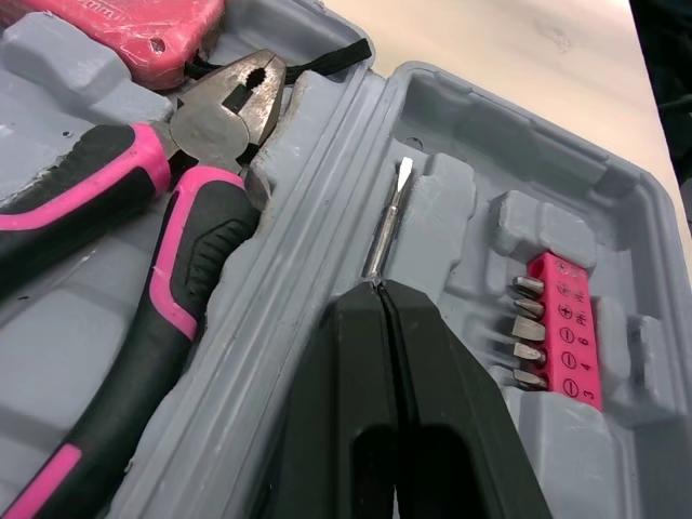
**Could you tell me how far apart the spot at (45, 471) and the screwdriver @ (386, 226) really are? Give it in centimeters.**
About 9.3 cm, straight-line.

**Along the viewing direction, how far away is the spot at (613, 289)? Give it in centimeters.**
Roughly 14.5 cm from the viewpoint.

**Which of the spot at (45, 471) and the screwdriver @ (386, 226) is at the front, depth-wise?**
That's the spot at (45, 471).

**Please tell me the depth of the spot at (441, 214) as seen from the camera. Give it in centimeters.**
Roughly 13.0 cm from the viewpoint.

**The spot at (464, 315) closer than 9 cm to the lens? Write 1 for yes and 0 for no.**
0

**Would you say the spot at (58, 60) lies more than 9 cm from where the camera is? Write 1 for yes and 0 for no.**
1

